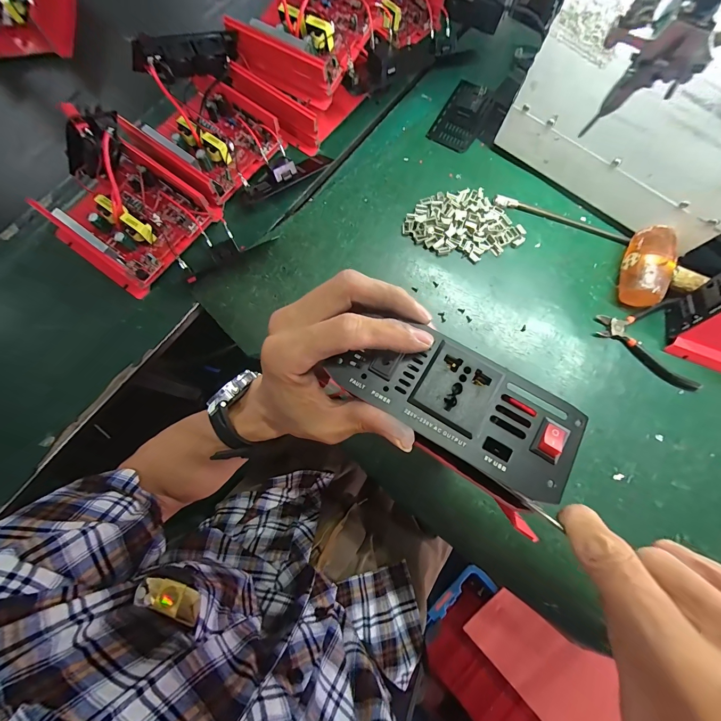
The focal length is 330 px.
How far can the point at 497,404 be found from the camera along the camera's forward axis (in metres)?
0.18

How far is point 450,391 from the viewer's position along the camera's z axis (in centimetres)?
18.3

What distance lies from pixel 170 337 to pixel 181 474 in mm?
210

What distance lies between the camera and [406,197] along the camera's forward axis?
50.4cm

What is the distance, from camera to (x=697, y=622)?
119 millimetres

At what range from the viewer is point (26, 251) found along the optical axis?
48.2 cm

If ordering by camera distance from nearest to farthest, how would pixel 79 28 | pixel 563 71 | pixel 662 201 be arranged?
pixel 563 71, pixel 662 201, pixel 79 28

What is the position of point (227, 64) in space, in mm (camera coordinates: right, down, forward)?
(-185, -412, 462)

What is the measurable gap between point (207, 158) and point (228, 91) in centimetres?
10.4

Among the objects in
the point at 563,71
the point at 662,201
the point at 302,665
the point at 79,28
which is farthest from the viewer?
the point at 79,28

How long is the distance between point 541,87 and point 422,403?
18.96 inches

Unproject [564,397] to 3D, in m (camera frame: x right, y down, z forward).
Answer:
(0.270, 0.049, 0.440)

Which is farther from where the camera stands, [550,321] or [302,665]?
[550,321]

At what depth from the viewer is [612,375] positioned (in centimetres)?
45.1

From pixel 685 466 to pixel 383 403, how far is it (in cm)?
48.1

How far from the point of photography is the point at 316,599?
339 millimetres

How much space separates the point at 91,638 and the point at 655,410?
0.62 metres

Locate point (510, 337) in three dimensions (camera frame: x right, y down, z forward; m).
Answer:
(0.206, -0.031, 0.457)

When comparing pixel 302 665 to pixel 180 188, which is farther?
pixel 180 188

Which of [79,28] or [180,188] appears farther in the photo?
[79,28]

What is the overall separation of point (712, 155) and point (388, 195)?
37.6 cm

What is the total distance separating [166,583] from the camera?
25.7 centimetres

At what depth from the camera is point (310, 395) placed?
0.665ft
